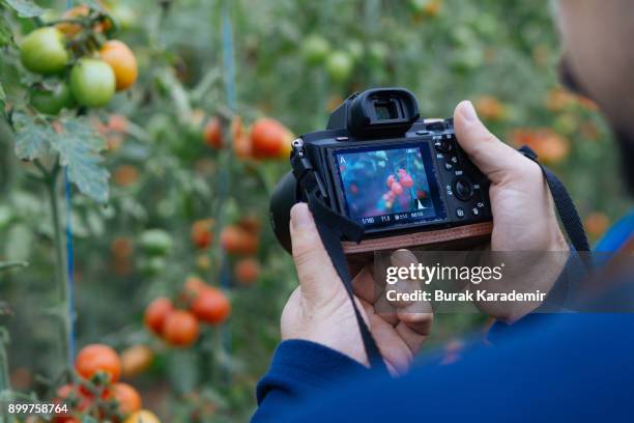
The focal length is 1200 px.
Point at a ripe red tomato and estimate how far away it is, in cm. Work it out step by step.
Pixel: (120, 62)
Opposite edges: (110, 40), (131, 86)
Apparent size = sqrt((131 - 110)^2 + (86 - 40)^2) = 51 px
Real size: about 5.6 cm
Depth = focal length * real size / apparent size = 1200 * 5.6 / 51 = 131.8 cm
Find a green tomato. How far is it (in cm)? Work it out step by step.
Pixel: (45, 51)
Opposite edges: (20, 46), (68, 56)
Apparent size = sqrt((68 - 20)^2 + (56 - 46)^2) = 49 px
Real size: about 5.1 cm
Depth = focal length * real size / apparent size = 1200 * 5.1 / 49 = 124.9 cm
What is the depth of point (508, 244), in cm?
121.1
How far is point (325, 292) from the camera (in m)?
1.08
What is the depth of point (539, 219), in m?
1.22
